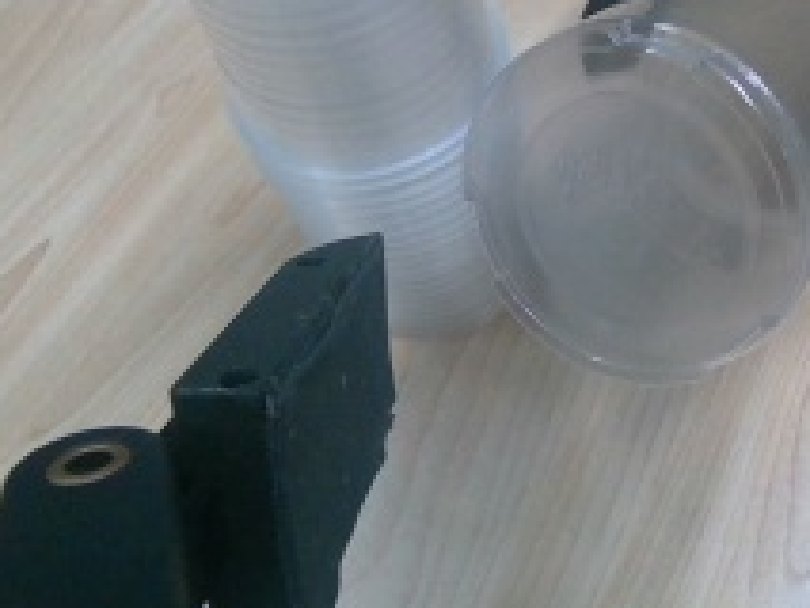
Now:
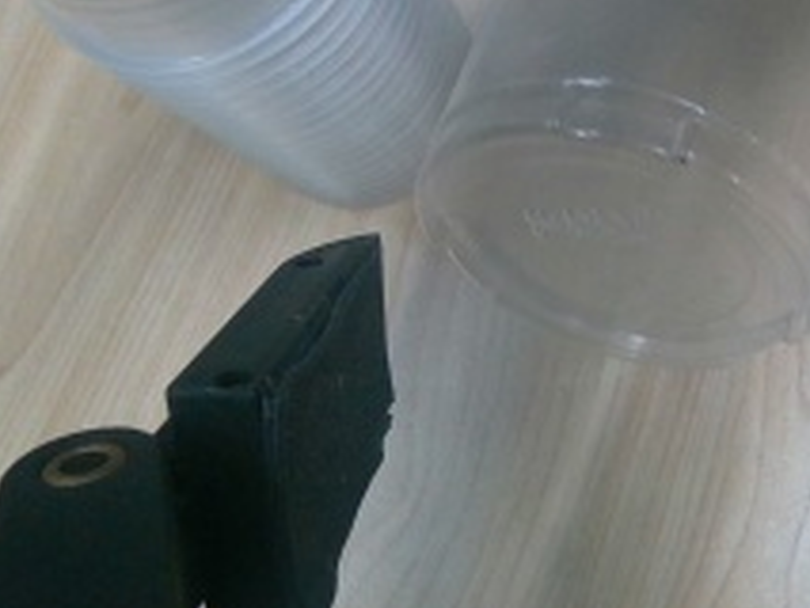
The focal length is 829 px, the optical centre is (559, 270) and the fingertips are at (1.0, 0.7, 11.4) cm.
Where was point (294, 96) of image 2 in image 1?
[391, 223]
